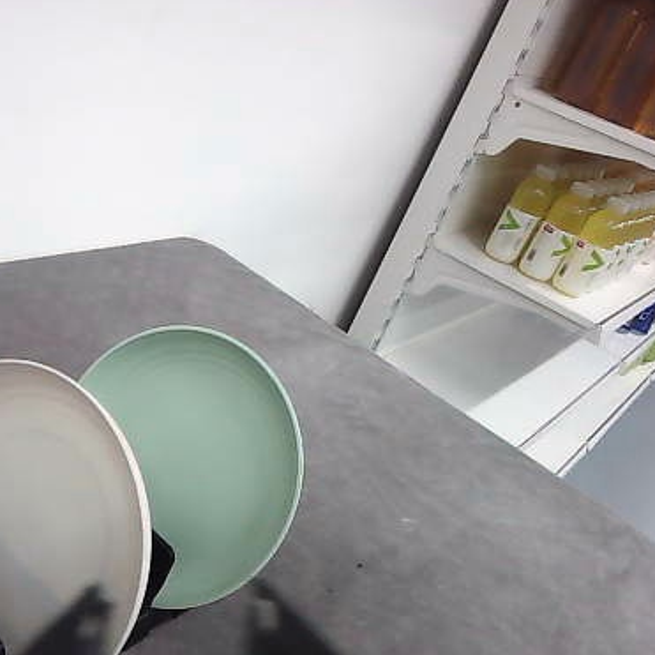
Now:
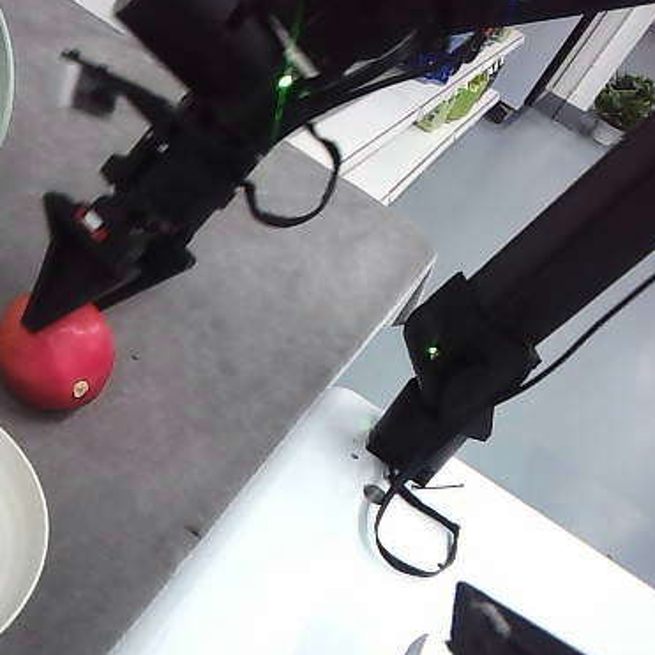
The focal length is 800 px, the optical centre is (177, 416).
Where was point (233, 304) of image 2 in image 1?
out of view
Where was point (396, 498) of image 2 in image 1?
out of view
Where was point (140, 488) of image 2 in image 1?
out of view
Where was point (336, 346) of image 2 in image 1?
out of view
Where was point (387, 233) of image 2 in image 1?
[650, 572]
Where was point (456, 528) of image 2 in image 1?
out of view
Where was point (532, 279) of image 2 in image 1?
out of view
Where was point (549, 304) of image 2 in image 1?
out of view
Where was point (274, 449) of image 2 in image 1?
out of view
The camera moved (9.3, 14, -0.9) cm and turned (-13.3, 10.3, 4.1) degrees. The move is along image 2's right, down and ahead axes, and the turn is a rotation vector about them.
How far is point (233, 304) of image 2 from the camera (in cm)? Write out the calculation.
Match in image 1: out of view, so can't triangulate
Estimated depth ≈ 72.4 cm
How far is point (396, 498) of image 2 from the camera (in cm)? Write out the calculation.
Match in image 1: out of view, so can't triangulate
Estimated depth ≈ 61.9 cm
